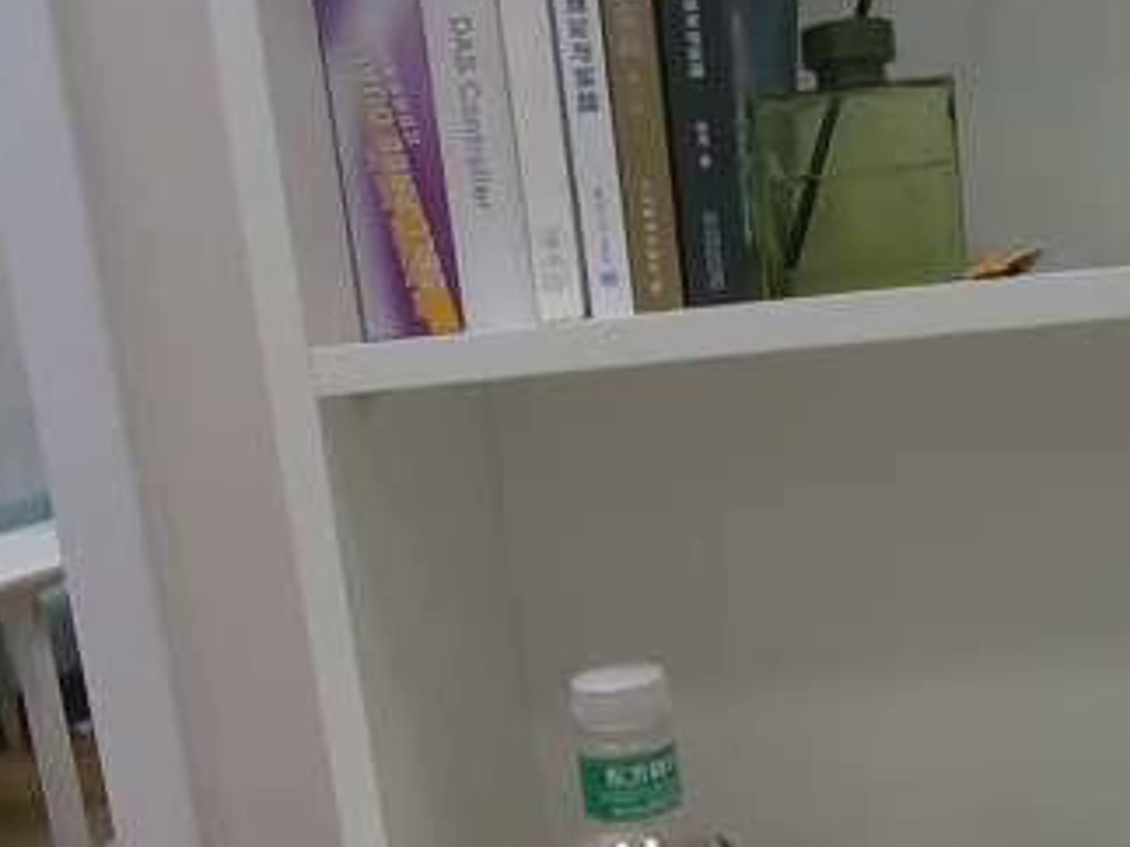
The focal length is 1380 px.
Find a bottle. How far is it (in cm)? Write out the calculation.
Pixel: (620, 705)
Edges: (580, 839), (678, 843)
Span in pixels = sqrt((678 - 580)^2 + (843 - 839)^2) = 98 px
True span: about 4.0 cm
Depth = focal length * true span / span in pixels = 1380 * 4.0 / 98 = 56.3 cm
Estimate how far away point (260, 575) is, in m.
0.792
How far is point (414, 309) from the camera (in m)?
0.567
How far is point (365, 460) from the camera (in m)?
0.563
